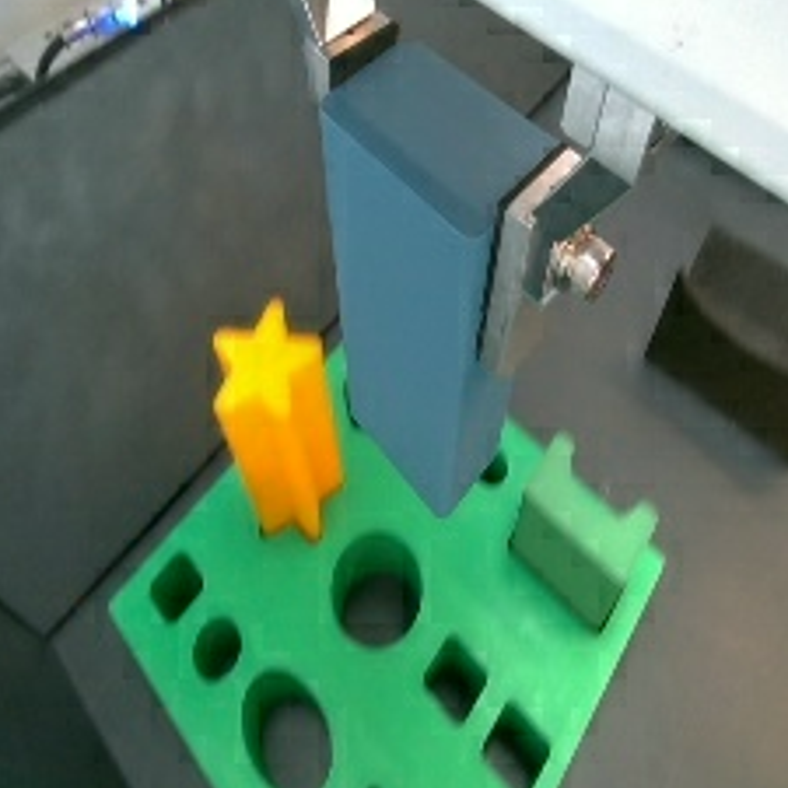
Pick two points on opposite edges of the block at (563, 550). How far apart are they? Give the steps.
Physical size ≈ 5.5 cm
Endpoints: (540, 579), (605, 501)
Apparent size = √((605 - 540)² + (579 - 501)²) = 102 px
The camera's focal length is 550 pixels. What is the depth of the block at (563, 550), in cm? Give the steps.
Distance from the camera = focal length · physical size / apparent size = 550 · 5.5 / 102 = 29.7 cm
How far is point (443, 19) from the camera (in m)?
0.516
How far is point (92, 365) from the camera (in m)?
0.367
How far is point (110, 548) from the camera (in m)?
0.373
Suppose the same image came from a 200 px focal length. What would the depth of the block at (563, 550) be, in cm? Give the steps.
Distance from the camera = focal length · physical size / apparent size = 200 · 5.5 / 102 = 10.8 cm
